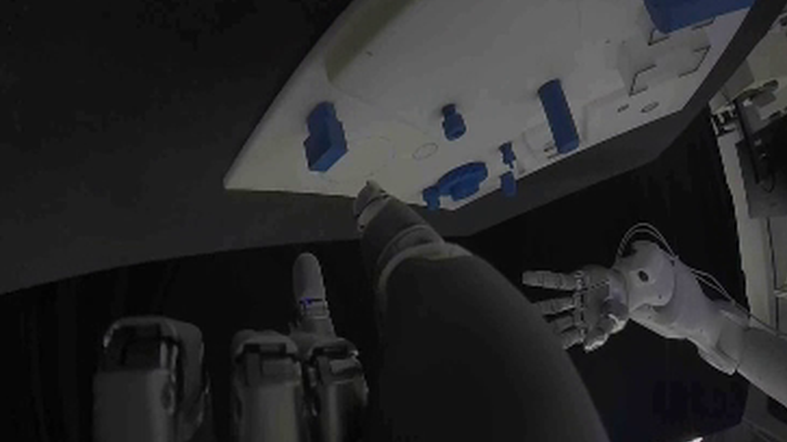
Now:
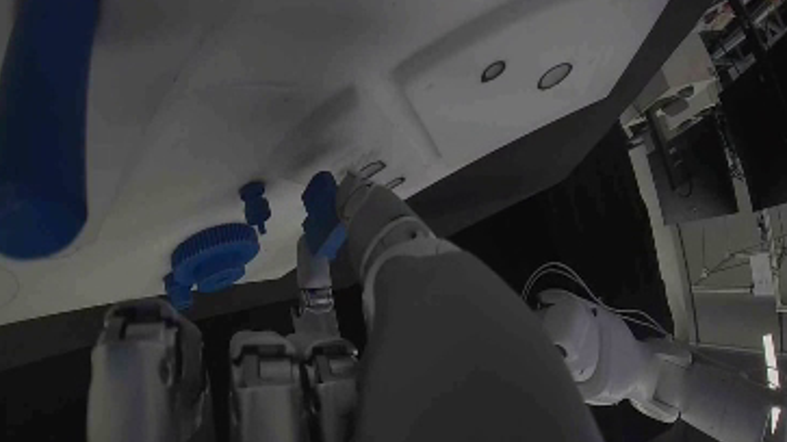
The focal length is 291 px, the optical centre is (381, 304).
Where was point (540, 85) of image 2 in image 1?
[641, 111]
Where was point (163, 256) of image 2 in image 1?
[441, 173]
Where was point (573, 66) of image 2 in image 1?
[658, 102]
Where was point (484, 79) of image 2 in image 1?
[617, 111]
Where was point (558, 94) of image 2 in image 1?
[650, 113]
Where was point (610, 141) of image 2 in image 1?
[699, 127]
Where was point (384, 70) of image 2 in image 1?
[582, 106]
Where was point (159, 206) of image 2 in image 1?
[473, 144]
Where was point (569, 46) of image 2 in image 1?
[656, 96]
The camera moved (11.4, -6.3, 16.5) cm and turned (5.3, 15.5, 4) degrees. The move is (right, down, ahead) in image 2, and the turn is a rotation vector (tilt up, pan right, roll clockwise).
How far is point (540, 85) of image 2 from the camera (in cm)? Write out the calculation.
In image 1: (641, 111)
Lens distortion: too large to triangulate
Estimated depth ≈ 13.7 cm
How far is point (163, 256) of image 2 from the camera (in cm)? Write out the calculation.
In image 1: (441, 173)
Lens distortion: too large to triangulate
Estimated depth ≈ 15.5 cm
